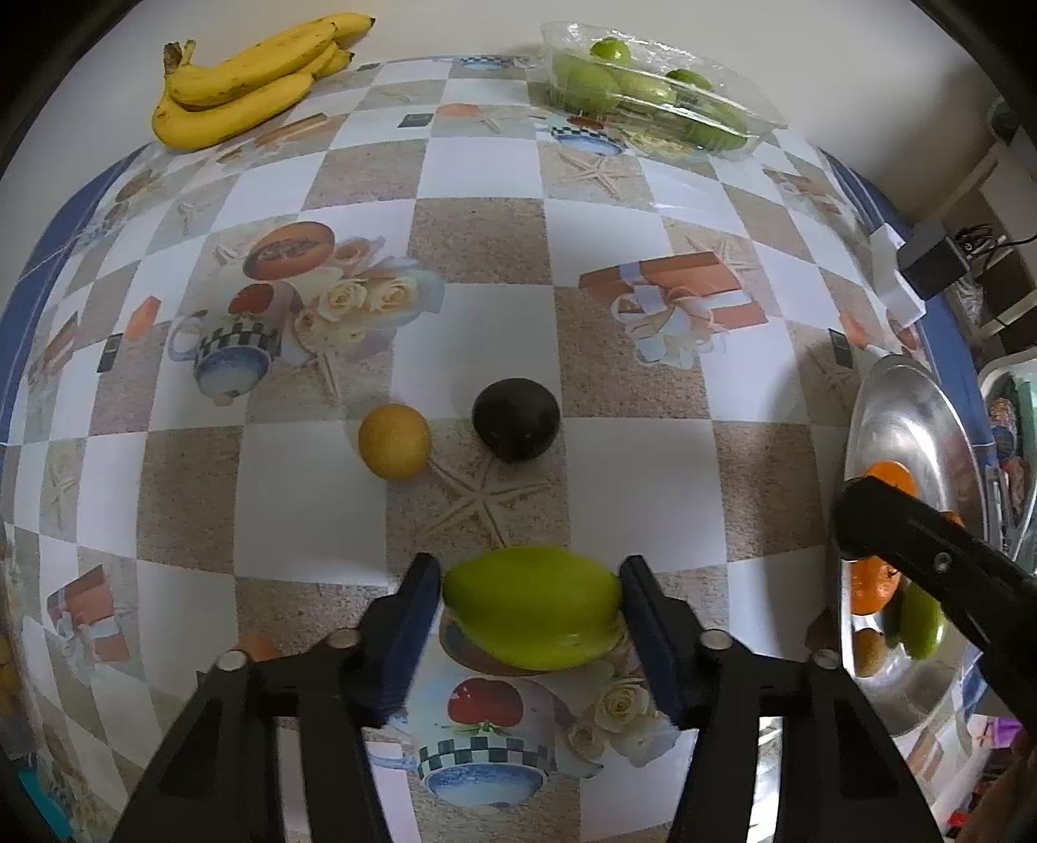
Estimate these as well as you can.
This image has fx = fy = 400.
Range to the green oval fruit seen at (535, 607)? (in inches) The depth is 4.0 in.
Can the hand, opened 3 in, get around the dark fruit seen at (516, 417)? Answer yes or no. yes
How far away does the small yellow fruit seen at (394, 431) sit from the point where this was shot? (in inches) Maybe 4.8 in.
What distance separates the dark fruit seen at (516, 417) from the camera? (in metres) The depth is 0.127 m.
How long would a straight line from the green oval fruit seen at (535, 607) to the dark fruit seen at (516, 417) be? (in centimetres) About 5.9 cm apart.
